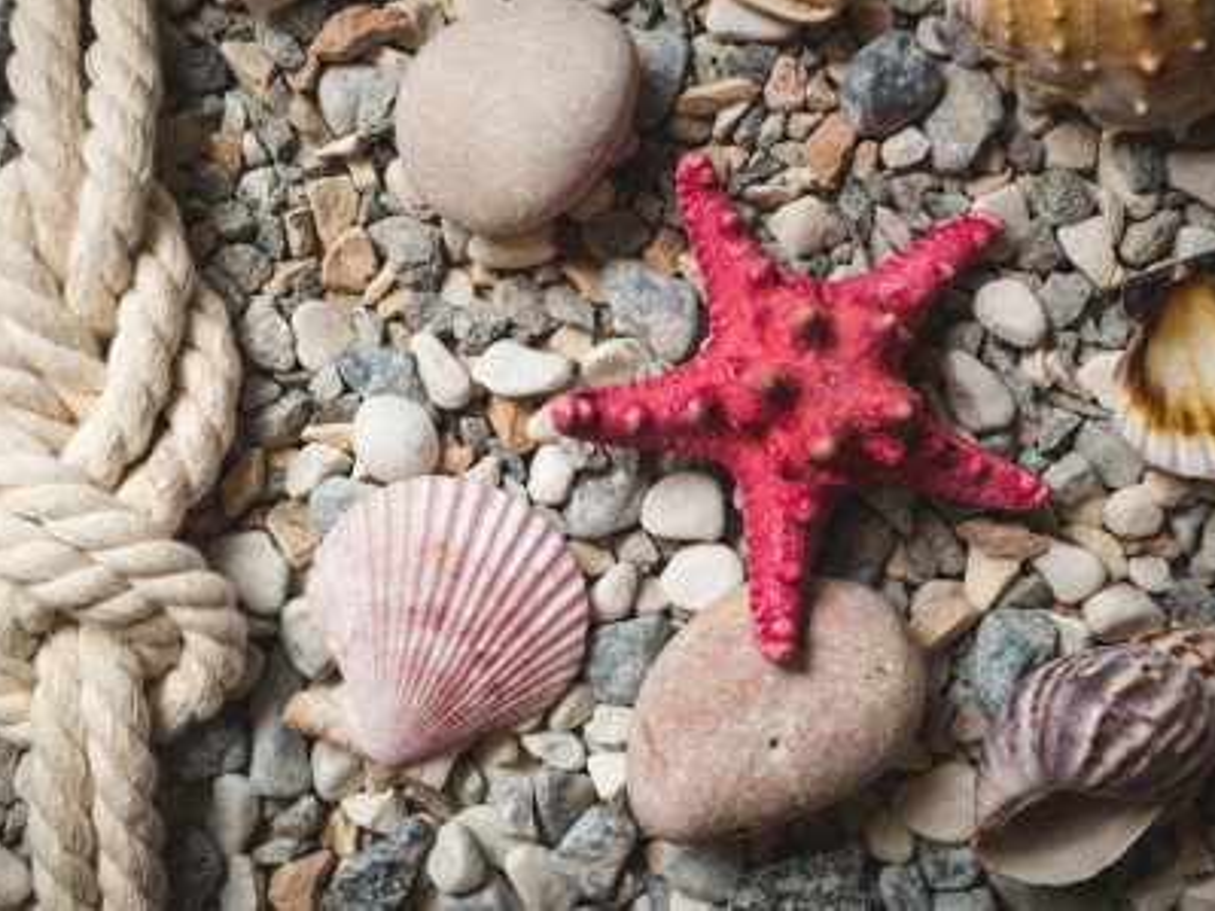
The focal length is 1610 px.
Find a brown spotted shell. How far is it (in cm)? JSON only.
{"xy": [1103, 747], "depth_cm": 28.0}
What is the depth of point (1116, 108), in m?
0.30
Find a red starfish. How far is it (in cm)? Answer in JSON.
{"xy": [802, 397], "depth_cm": 28.8}
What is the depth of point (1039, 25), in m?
0.29
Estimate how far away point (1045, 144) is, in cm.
31.4
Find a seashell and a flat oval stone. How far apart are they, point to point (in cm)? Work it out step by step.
Seashell: at (446, 613), depth: about 30.6 cm
Flat oval stone: at (771, 717), depth: about 29.0 cm
Difference in the image plane: about 6.2 cm
Depth difference = 30.6 - 29.0 = 1.6 cm
Distance = sqrt(difference in the image plane^2 + depth difference^2) = sqrt(6.2^2 + 1.6^2) = 6.4 cm
